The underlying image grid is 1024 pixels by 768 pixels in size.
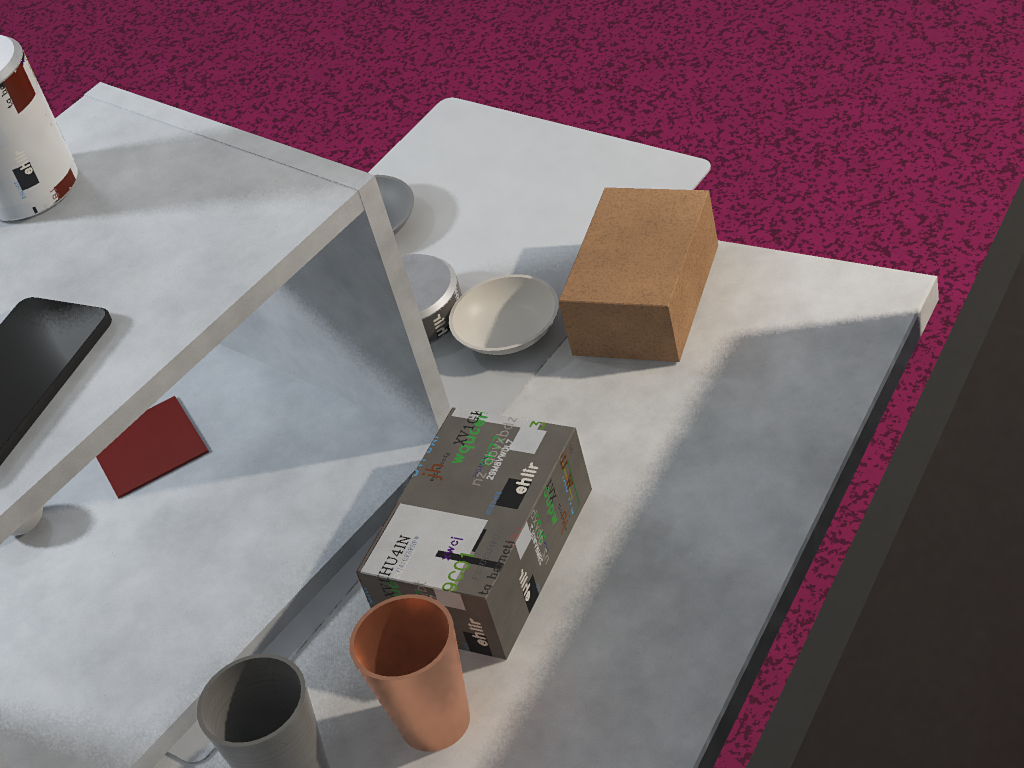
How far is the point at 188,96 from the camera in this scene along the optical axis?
298.2cm

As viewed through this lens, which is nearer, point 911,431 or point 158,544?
point 911,431

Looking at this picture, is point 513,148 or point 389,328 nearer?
point 389,328

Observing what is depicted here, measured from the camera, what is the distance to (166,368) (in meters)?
1.139

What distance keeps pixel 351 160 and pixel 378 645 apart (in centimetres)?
164.9

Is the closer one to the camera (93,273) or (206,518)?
(93,273)

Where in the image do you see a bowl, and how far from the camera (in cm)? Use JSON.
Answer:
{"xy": [504, 314], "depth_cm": 149.8}

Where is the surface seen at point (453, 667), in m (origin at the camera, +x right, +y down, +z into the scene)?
(-0.037, 0.179, 1.168)

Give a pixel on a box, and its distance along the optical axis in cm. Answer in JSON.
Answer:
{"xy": [481, 524], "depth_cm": 125.5}

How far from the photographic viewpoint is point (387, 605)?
1.189 meters

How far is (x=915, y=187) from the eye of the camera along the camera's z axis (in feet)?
8.040

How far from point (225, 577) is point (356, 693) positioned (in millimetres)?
145

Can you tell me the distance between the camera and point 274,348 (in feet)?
4.810

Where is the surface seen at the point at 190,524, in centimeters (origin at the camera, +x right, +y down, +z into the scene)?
(-24.0, 10.5, 138.2)

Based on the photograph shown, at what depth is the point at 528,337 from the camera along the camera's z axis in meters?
1.472

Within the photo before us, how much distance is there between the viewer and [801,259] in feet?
4.856

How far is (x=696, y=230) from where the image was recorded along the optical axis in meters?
1.442

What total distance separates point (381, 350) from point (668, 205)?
272 millimetres

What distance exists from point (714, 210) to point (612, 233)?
1.072 m
